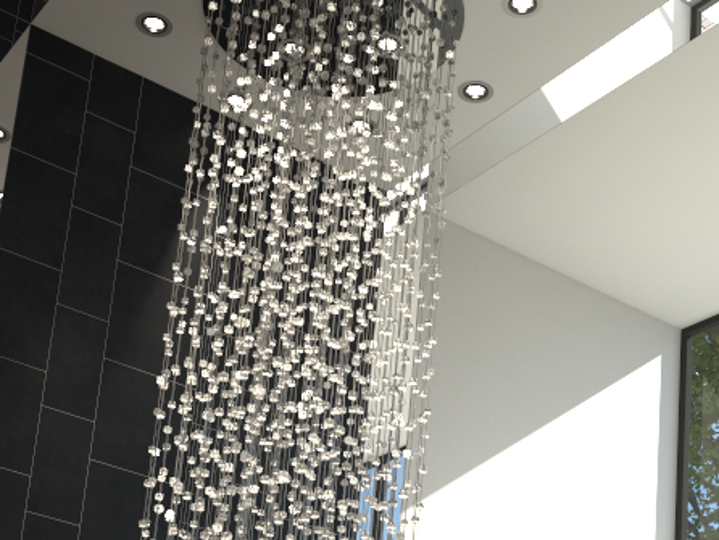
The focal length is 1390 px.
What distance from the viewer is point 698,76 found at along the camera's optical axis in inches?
303

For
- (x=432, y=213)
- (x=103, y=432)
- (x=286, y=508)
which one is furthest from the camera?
(x=432, y=213)

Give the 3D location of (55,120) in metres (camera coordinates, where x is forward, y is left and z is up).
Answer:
(7.58, 1.58, 0.75)

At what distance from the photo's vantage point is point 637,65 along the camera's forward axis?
7.66 m

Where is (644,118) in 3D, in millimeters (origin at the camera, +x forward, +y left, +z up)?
(8040, -1526, 768)

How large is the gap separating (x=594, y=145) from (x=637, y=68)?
695 mm

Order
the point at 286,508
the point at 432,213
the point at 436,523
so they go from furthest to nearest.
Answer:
the point at 432,213 → the point at 436,523 → the point at 286,508

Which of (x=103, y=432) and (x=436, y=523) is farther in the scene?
(x=436, y=523)

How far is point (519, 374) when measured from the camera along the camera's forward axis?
9004 mm

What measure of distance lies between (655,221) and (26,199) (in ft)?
12.6

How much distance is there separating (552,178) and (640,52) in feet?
3.90

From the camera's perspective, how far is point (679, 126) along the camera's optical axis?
8083 mm

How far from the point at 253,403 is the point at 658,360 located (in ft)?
12.4

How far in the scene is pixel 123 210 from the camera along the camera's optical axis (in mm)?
7634

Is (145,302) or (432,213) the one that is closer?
(145,302)

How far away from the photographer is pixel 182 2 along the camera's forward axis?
7.49 m

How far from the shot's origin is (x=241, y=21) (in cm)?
757

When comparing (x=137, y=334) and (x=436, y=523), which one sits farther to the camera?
(x=436, y=523)

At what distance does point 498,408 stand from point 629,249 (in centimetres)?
134

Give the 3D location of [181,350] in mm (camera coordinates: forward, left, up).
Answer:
(7533, 951, -424)

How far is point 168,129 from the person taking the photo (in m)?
8.01

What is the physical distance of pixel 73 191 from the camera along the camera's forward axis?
7491 millimetres

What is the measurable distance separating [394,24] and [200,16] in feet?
3.22
